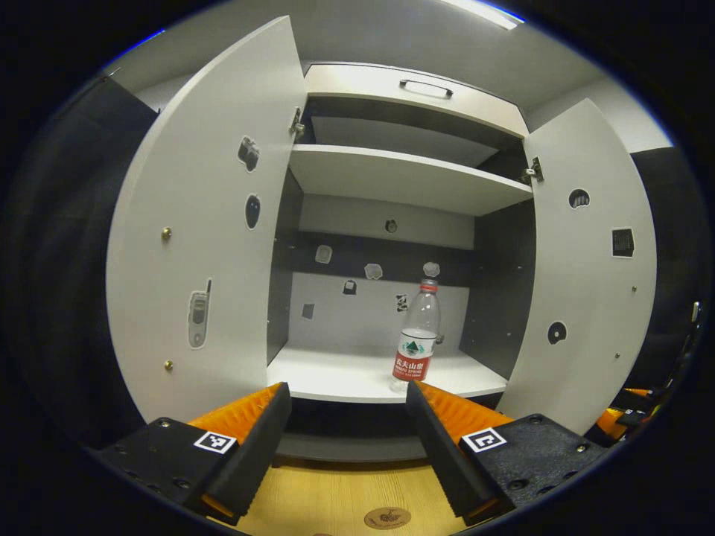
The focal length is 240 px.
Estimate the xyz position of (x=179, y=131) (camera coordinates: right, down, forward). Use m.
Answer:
(-0.111, -0.099, 0.094)

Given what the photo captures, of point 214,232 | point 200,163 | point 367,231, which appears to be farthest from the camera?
point 367,231

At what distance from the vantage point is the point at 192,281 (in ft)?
0.477

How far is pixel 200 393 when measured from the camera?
0.142m

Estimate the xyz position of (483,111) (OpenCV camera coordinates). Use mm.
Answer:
(302, -422, 386)

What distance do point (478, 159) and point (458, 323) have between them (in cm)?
56.1

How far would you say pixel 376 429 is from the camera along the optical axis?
0.461 m

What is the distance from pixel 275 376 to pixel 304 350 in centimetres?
17.8

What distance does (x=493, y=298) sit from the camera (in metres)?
0.528

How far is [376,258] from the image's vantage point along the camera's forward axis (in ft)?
2.103

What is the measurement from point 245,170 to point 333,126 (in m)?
0.436

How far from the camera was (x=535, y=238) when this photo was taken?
0.386 meters

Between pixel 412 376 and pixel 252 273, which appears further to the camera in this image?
pixel 412 376

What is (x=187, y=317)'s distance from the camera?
13.8 centimetres

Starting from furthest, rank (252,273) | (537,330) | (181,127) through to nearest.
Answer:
(537,330)
(252,273)
(181,127)

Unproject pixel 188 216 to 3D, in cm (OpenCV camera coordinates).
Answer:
(-11.7, -4.1, 13.2)

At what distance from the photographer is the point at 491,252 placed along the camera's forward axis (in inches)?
22.08

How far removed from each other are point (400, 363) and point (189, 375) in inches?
12.80

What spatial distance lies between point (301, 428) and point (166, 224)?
56.1 centimetres

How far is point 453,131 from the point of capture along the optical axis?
0.461 meters

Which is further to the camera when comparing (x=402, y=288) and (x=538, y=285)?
(x=402, y=288)

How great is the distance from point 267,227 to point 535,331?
0.496 metres

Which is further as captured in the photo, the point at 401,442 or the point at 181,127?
the point at 401,442
